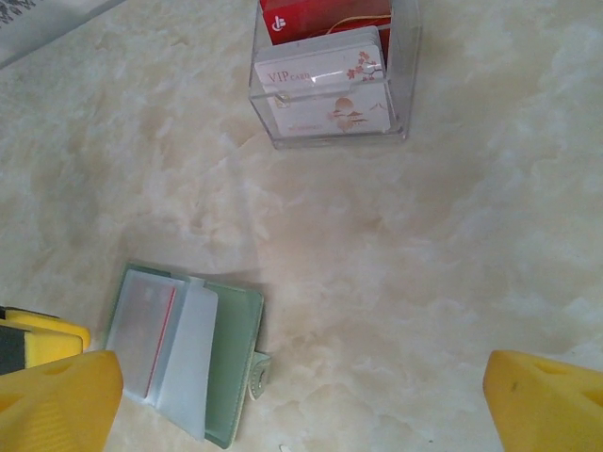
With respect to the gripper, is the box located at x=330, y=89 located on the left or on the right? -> My answer: right.
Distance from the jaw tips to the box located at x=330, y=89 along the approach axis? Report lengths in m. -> Approximately 0.189 meters.
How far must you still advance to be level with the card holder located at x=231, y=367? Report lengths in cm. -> Something like 11.7 centimeters.
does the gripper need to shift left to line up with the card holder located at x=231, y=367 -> yep
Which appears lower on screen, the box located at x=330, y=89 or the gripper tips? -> The gripper tips are lower in the frame.
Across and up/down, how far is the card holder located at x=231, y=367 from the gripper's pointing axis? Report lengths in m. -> It's 0.048 meters to the left and 0.121 meters down in the gripper's frame.
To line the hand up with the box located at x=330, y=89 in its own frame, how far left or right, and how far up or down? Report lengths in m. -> To line the gripper up with the box located at x=330, y=89 in its own frame, it should move 0.019 meters to the right and 0.050 meters up.
